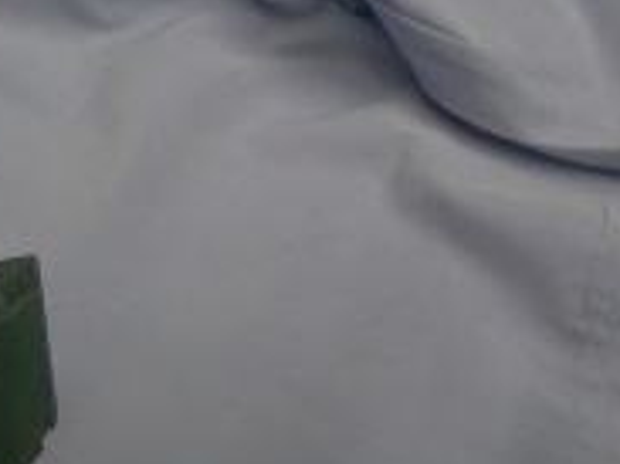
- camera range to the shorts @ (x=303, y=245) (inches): 7.4
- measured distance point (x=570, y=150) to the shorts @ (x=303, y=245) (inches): 3.6
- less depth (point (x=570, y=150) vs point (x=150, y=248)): point (x=150, y=248)
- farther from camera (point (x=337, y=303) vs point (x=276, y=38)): point (x=276, y=38)
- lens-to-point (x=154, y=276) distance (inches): 7.0
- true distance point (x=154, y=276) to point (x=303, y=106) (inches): 3.2
